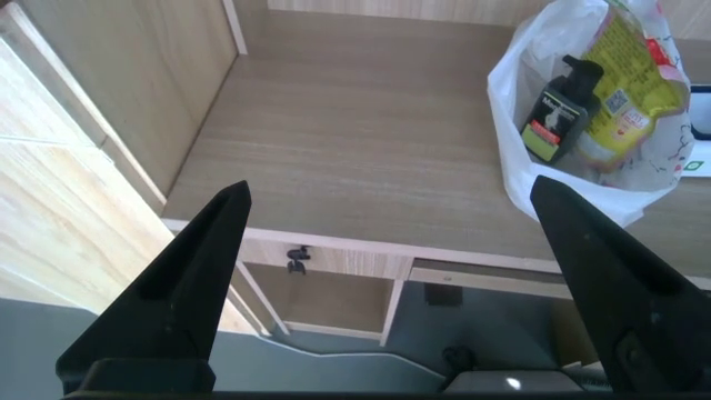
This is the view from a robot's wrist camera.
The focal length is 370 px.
At full length, the bottle measures close to 0.12m.
Edge to edge, the bottle spans 0.06m.
The distance from the camera to the bag comes out to 0.52m.
The estimated distance from the bag at pixel (557, 33) to the bottle at pixel (567, 107) is 0.18m.
